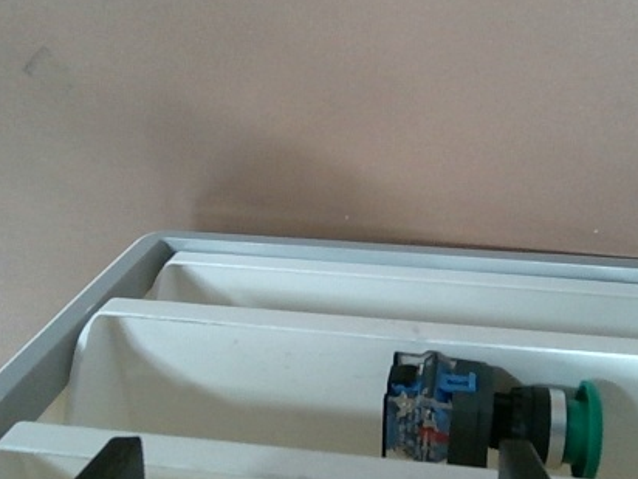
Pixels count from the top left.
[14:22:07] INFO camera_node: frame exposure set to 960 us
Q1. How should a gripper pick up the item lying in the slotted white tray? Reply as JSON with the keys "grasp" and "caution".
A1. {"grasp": "close the fingers around the narrower middle of the body", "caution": "use gentle force and avoid hitting the tray's ridges"}

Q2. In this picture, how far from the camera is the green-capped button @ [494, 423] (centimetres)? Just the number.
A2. 21.1

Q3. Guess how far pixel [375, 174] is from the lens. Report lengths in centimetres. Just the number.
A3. 29.9

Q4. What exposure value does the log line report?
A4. The log reports an exposure of 960 us.

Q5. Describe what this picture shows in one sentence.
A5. A push button with a green cap and a dark body lies in a white ridged tray with a grey rim, on a plain brownish surface, with dark gripper tips at the bottom edge.

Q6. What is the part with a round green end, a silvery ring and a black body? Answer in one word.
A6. Button

